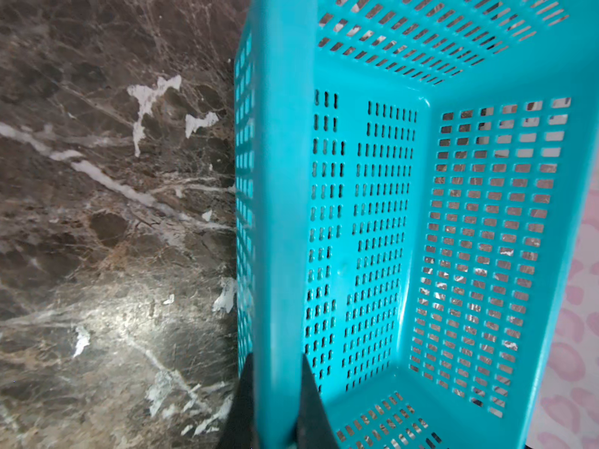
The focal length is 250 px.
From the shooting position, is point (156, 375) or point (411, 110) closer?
point (156, 375)

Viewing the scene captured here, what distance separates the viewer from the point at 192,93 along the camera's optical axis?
134mm

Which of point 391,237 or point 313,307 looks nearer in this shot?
point 313,307

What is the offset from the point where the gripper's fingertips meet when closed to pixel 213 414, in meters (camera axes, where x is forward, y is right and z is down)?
(0.083, -0.052, 0.078)

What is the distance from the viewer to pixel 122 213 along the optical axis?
0.123 metres

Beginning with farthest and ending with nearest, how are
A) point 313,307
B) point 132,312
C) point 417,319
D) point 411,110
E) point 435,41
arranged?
point 417,319, point 411,110, point 313,307, point 435,41, point 132,312

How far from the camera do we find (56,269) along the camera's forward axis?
0.111 metres

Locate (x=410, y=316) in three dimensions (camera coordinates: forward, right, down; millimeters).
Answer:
(268, 110, 87)

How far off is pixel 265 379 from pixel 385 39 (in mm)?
168

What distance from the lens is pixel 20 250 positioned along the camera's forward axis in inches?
4.01

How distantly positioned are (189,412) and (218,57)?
0.698 ft

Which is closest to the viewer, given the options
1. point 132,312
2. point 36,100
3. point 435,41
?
point 36,100

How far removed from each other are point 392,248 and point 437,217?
54 millimetres

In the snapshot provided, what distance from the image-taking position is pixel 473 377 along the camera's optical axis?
226 mm

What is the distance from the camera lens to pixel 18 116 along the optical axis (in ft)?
0.312

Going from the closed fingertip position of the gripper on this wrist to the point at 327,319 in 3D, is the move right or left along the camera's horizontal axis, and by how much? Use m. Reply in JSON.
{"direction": "right", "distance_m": 0.032}

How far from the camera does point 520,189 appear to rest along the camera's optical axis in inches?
8.17

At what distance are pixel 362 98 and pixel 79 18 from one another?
173mm

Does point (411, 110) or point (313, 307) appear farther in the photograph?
point (411, 110)

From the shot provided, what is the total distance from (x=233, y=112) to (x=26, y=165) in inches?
4.03

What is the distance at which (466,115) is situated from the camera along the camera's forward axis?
0.227m

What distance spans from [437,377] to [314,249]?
173 millimetres

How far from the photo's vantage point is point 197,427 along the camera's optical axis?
17.1cm

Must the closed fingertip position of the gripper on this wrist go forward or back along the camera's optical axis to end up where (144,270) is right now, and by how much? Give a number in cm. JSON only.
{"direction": "forward", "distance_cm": 4.0}

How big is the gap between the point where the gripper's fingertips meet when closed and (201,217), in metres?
0.091

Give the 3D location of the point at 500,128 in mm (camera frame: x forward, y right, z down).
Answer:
(208, 150, -68)

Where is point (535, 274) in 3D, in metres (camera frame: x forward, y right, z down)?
(0.201, 0.168, 0.034)
